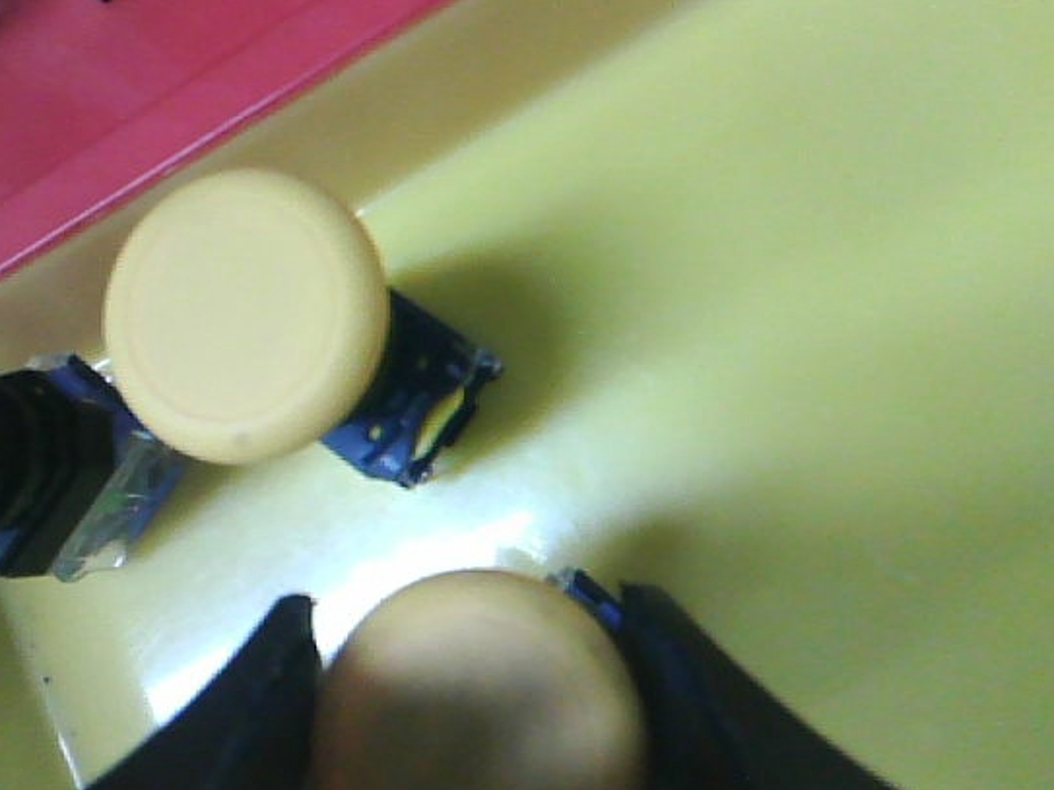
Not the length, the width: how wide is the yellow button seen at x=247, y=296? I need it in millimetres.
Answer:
37
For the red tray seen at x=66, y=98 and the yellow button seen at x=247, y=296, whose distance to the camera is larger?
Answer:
red tray
